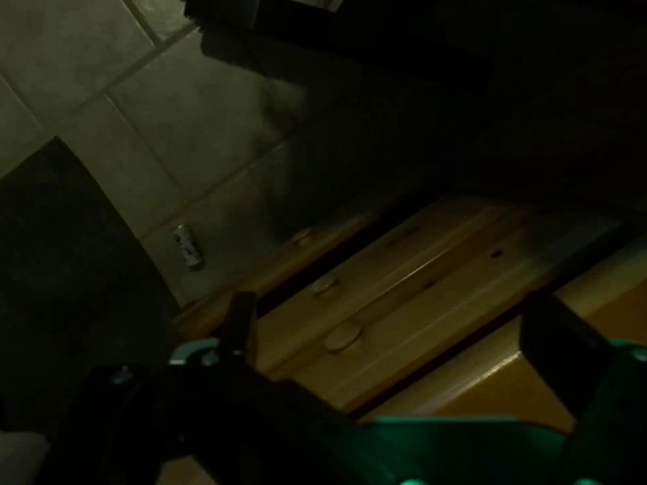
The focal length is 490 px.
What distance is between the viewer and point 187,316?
1.086 m

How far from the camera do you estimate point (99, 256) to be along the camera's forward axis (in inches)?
43.55

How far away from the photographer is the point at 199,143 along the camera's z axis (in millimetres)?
1109

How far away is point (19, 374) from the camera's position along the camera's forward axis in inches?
45.03

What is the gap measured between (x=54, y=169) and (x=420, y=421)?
1171 mm

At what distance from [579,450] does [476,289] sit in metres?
0.394

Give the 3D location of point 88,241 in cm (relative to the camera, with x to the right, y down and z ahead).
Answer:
(-53.5, -0.2, 109.9)

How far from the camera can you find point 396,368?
427mm

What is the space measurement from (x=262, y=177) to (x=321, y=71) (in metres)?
0.268

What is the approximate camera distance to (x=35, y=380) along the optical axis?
3.775 ft

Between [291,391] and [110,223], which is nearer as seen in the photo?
[291,391]

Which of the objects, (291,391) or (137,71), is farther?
(137,71)

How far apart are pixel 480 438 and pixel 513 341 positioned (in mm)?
268

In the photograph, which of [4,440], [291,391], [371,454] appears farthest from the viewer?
[4,440]

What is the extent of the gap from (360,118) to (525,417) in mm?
875

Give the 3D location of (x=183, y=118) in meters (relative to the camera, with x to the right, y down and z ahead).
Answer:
(-0.314, -0.279, 1.096)

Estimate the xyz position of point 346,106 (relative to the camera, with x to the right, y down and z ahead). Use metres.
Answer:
(0.050, -0.305, 1.114)

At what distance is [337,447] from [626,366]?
0.246ft

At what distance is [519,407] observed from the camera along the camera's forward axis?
34.0 centimetres

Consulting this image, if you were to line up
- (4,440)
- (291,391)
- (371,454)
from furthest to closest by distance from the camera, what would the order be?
(4,440), (291,391), (371,454)

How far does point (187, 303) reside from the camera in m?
1.169

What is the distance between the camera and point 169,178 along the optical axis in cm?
111.6

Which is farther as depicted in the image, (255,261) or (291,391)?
(255,261)
